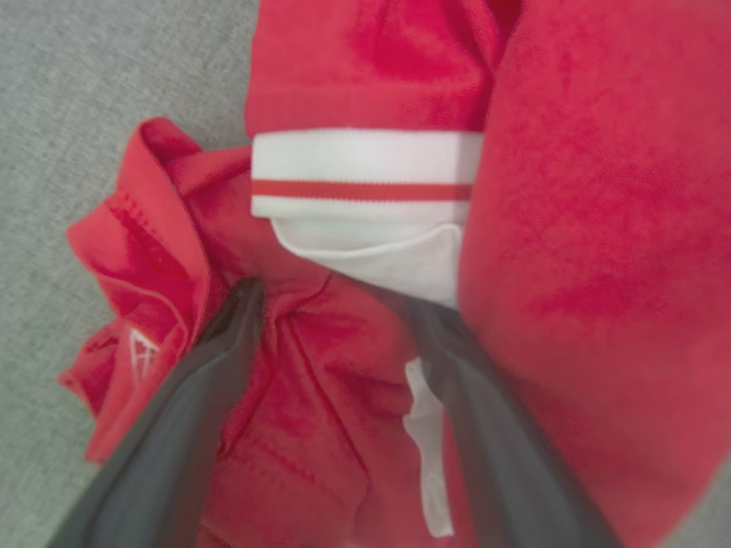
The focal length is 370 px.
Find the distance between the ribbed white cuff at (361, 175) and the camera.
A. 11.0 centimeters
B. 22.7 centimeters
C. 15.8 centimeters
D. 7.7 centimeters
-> D
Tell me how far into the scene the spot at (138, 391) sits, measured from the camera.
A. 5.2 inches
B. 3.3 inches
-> B
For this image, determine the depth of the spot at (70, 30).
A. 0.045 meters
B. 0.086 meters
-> B
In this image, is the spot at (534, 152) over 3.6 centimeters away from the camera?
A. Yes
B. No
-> A
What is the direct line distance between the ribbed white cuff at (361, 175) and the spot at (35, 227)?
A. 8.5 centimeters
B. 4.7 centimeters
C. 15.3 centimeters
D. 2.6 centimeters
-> A
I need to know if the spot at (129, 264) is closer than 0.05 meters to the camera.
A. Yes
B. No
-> B
